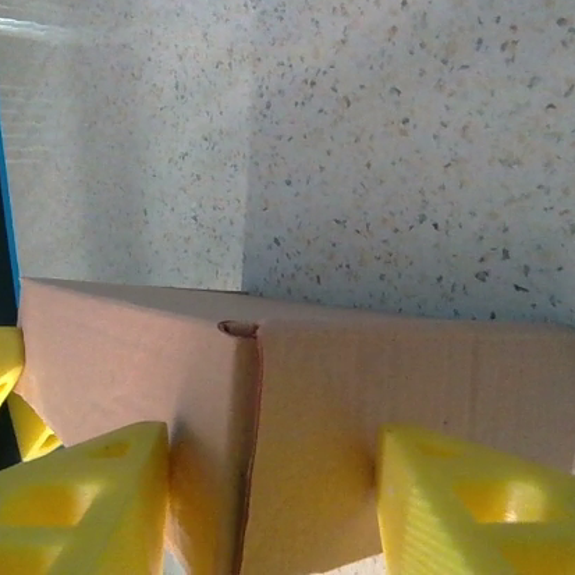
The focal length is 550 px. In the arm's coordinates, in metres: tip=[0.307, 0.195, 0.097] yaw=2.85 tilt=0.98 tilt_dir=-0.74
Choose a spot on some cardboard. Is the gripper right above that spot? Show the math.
Cardboard: pixel (273, 394)
Where the gripper would land: (273, 448)
Error right in the image ≈ 0.010 m
Error up in the image ≈ 0.013 m
Image right, in the arm's axes = (cos(yaw), sin(yaw)) = (cos(2.85), sin(2.85)) = (-0.958, 0.287)
Image up, in the arm's axes = (-sin(yaw), cos(yaw)) = (-0.287, -0.958)
Move = error right * image right + error up * image up = 0.010 * (-0.958, 0.287) + 0.013 * (-0.287, -0.958) = (-0.013, -0.010) m
New position = tip + move = (0.307, 0.195) + (-0.013, -0.010) = (0.294, 0.185) m
Length of the move = sqrt((-0.013)^2 + (-0.010)^2) = 0.016 m
Lined up (within 0.02 m)? 0.016 < 0.02, so yes
